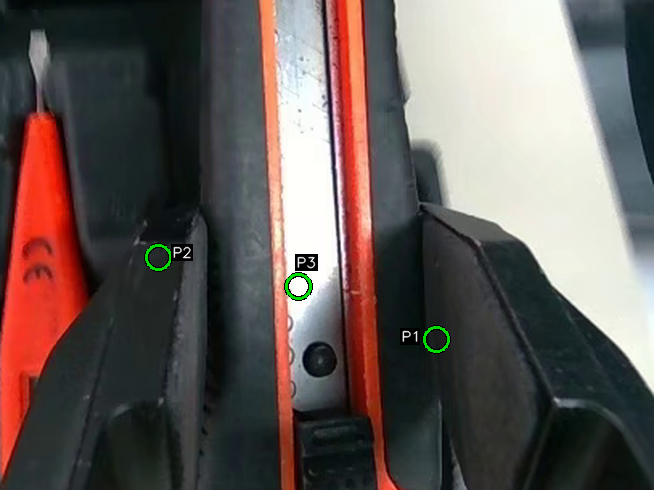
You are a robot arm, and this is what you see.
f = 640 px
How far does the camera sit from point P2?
7.9 centimetres
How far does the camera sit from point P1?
9.5 centimetres
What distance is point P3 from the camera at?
10.0 centimetres
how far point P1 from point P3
2.2 centimetres
